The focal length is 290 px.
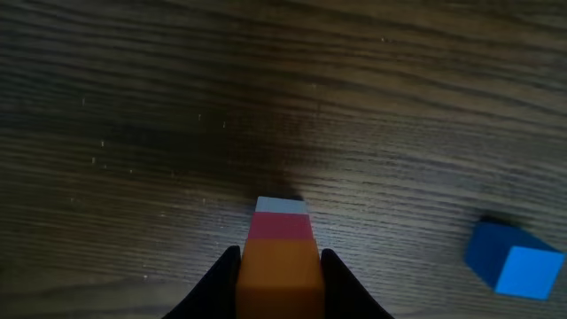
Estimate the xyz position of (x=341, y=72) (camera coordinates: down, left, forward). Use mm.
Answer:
(-43, -32, 142)

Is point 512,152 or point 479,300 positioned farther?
point 479,300

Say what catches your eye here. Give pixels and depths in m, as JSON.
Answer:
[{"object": "red cube", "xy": [282, 227], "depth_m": 0.122}, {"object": "white cube", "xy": [282, 206], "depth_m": 0.148}, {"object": "orange cube", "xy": [276, 283], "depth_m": 0.082}]

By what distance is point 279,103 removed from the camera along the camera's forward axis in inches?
5.72

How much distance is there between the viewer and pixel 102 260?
0.549ft

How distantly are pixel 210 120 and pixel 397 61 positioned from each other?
0.320ft

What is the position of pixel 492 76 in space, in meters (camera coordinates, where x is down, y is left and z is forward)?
(-0.041, -0.107, 0.141)

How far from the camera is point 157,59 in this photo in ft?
0.464

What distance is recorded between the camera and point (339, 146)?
0.493 feet

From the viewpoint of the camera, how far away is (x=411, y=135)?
148mm

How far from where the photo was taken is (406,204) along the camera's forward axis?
15.7cm

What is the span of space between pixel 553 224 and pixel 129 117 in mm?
238

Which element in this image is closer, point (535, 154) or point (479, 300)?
point (535, 154)

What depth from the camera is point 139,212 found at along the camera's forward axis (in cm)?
16.0

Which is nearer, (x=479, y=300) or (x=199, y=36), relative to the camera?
(x=199, y=36)

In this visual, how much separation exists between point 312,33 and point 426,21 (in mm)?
54

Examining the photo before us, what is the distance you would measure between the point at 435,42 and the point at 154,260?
0.623 feet

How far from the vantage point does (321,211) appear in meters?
0.159
